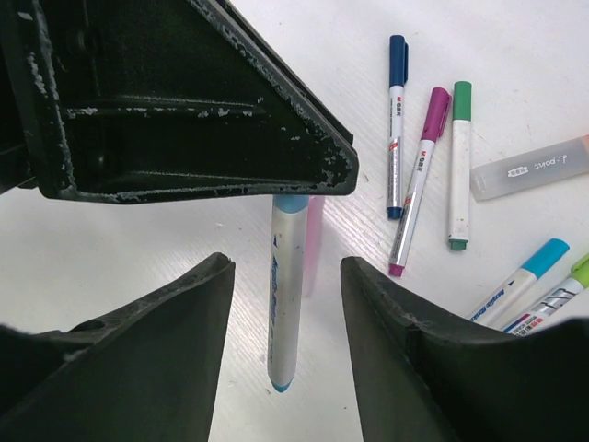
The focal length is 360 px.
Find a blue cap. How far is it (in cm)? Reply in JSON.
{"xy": [550, 252], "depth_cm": 23.5}
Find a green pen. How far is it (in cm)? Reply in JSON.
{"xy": [577, 281], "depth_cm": 23.0}
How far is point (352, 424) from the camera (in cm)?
24.2
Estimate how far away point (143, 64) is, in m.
0.09
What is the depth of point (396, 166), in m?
0.26
